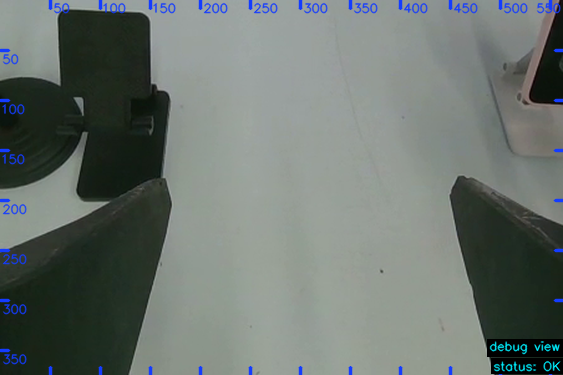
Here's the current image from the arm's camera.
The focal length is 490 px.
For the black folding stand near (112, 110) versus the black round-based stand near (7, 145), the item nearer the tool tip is the black folding stand.
